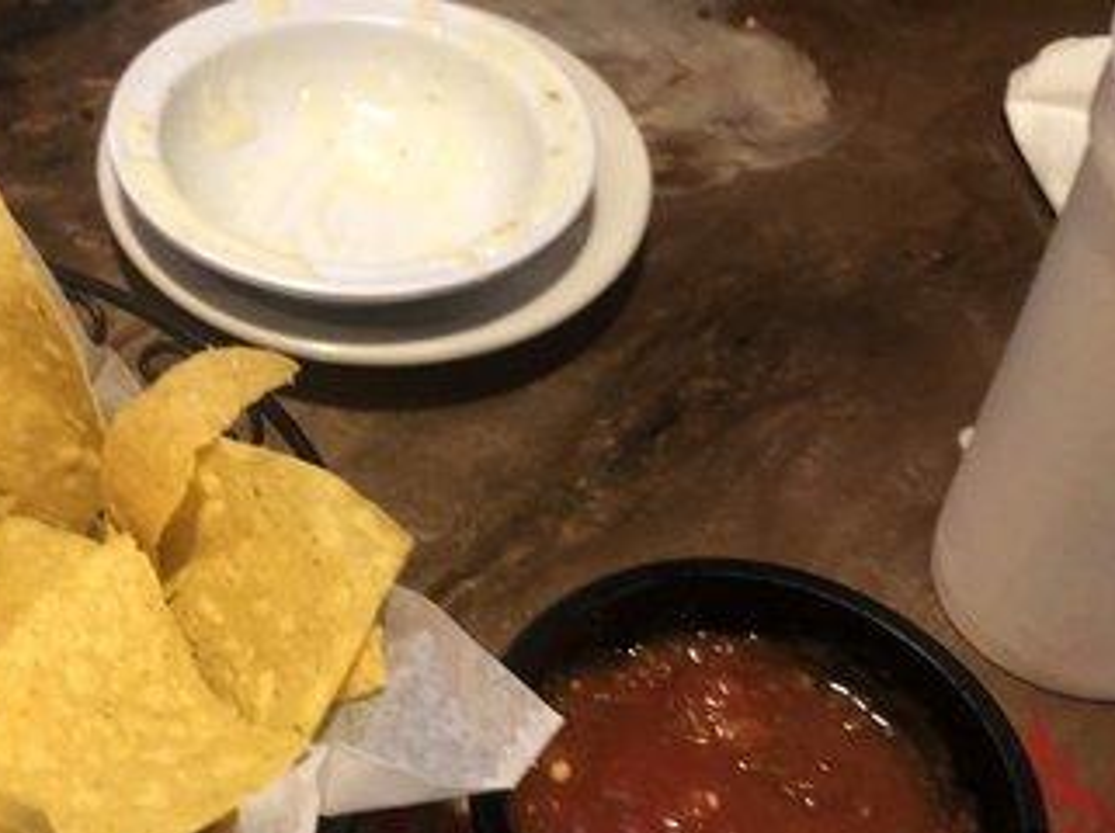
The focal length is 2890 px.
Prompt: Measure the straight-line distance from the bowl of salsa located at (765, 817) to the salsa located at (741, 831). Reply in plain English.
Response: Going straight from the bowl of salsa located at (765, 817) to the salsa located at (741, 831) covers 6 millimetres.

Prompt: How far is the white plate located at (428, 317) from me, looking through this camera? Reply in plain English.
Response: Looking through the camera, the white plate located at (428, 317) is about 697 millimetres away.

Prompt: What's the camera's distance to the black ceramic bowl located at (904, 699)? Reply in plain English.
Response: As far as I can tell, the black ceramic bowl located at (904, 699) is 596 millimetres from the camera.

